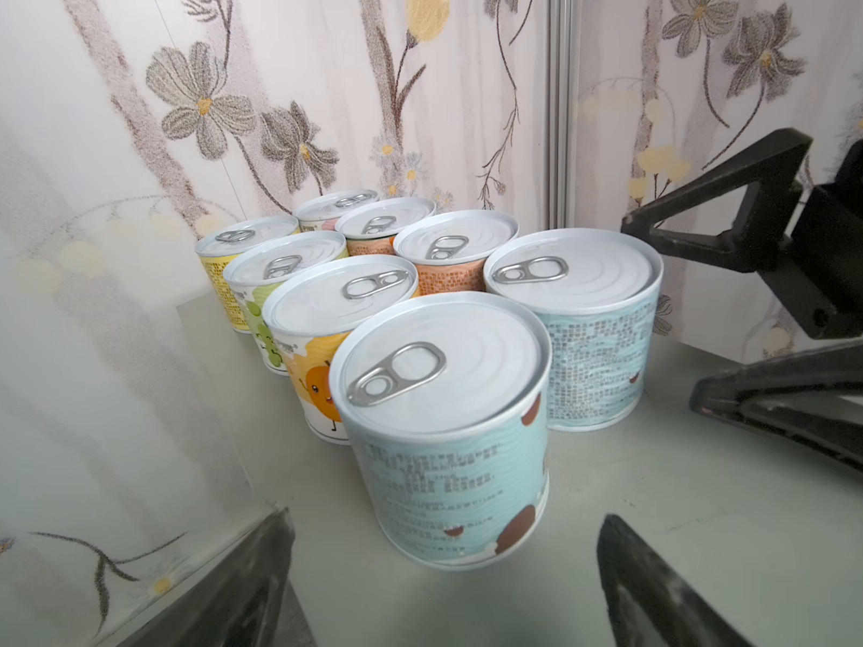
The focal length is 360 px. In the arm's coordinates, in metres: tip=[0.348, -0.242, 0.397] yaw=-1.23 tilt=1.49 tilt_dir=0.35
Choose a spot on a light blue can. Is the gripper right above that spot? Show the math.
Light blue can: pixel (583, 277)
Where the gripper would land: (458, 609)
Error right in the image ≈ 0.065 m
Error up in the image ≈ 0.084 m
Image right, in the arm's axes = (cos(yaw), sin(yaw)) = (cos(-1.23), sin(-1.23)) = (0.334, -0.942)
Image up, in the arm's axes = (-sin(yaw), cos(yaw)) = (0.942, 0.334)
Move = error right × image right + error up × image up = 0.065 × (0.334, -0.942) + 0.084 × (0.942, 0.334) = (0.101, -0.033) m
Goal = tip + move = (0.348, -0.242) + (0.101, -0.033) = (0.449, -0.275) m
Length of the move = √(0.101² + (-0.033)²) = 0.106 m
Lined up (within 0.02 m)? 0.106 ≥ 0.02, so no
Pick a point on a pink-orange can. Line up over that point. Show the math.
Pink-orange can: pixel (446, 243)
Where the gripper would land: (458, 609)
Error right in the image ≈ 0.008 m, ignoring height (the point only appears left of the landing spot because of the viewpoint)
Error up in the image ≈ 0.143 m
Image right, in the arm's axes = (cos(yaw), sin(yaw)) = (cos(-1.23), sin(-1.23)) = (0.334, -0.942)
Image up, in the arm's axes = (-sin(yaw), cos(yaw)) = (0.942, 0.334)
Move = error right × image right + error up × image up = 0.008 × (0.334, -0.942) + 0.143 × (0.942, 0.334) = (0.137, 0.040) m
Goal = tip + move = (0.348, -0.242) + (0.137, 0.040) = (0.485, -0.202) m
Length of the move = √(0.137² + 0.040²) = 0.143 m
Already lined up (within 0.02 m)? 0.143 ≥ 0.02, so no
